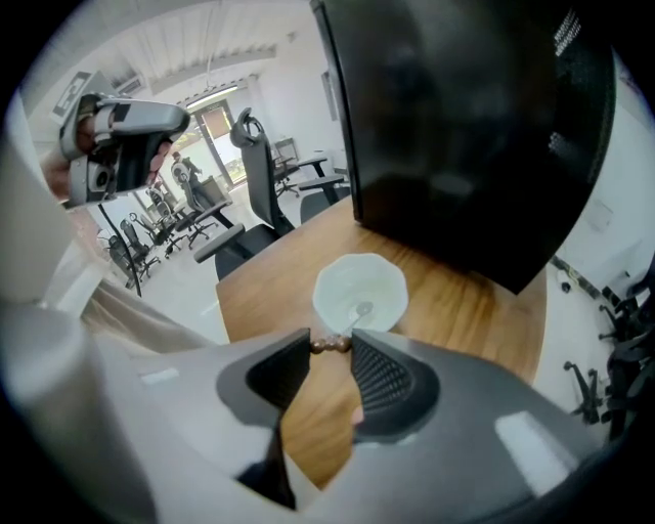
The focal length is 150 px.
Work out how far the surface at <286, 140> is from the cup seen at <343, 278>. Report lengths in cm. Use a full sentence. The surface at <286, 140> and the cup seen at <343, 278> are 408.3 cm apart.
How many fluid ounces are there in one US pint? 16 fluid ounces.
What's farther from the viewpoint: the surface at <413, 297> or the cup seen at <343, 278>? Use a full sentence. Of the surface at <413, 297> and the cup seen at <343, 278>, the more remote from the camera is the surface at <413, 297>.
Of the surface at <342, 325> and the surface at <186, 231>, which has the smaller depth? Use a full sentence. Of the surface at <342, 325> and the surface at <186, 231>, the camera is closer to the surface at <342, 325>.
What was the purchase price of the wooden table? The photo cannot show that.
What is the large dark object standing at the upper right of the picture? It appears to be a black monitor or screen.
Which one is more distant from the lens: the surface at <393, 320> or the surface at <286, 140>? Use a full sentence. Depth comparison of the surface at <393, 320> and the surface at <286, 140>: the farther is the surface at <286, 140>.
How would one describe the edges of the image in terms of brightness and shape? Dark, with curved fisheye distortion.
